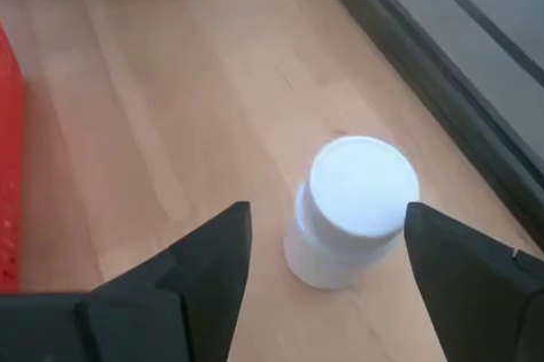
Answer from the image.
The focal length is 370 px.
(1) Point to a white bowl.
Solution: I'd need a view that shows the white bowl, and this one doesn't.
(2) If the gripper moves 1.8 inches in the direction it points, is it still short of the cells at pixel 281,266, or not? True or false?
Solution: I don't see any cells in this image.
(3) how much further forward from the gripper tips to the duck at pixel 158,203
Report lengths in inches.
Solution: I don't see the duck anywhere in the frame.
